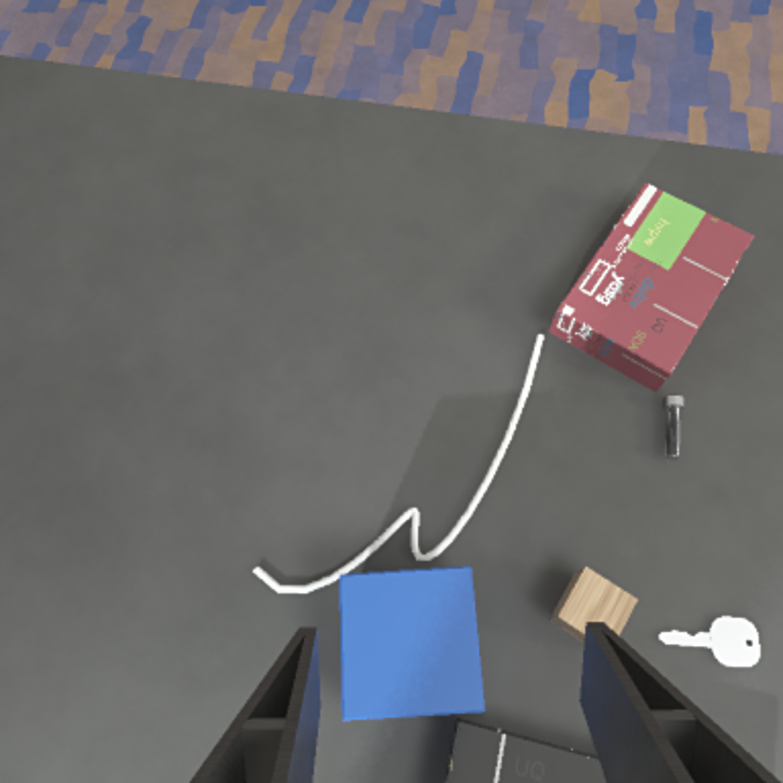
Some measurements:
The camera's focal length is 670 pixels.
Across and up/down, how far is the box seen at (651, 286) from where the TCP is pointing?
right: 151 millimeters and up: 22 millimeters

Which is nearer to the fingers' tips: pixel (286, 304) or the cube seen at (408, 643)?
the cube seen at (408, 643)

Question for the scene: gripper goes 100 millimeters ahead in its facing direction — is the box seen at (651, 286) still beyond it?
yes

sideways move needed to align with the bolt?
right: 159 millimeters

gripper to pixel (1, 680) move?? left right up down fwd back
left: 222 millimeters, down: 179 millimeters and forward: 223 millimeters

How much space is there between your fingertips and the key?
309 millimeters

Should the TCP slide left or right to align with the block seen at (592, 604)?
right

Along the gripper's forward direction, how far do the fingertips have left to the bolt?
280 millimeters

